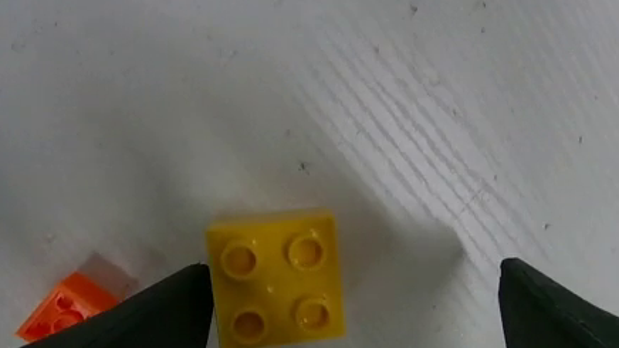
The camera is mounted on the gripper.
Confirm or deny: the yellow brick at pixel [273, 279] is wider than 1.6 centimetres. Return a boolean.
True
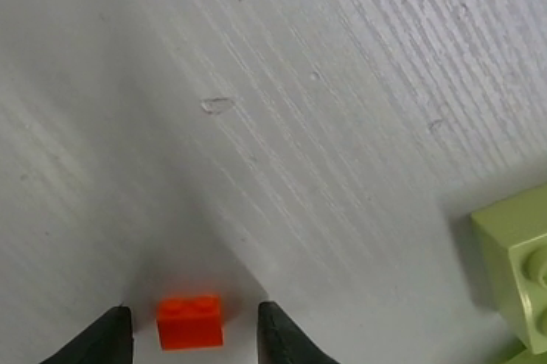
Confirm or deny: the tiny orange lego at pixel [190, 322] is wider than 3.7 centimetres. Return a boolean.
False
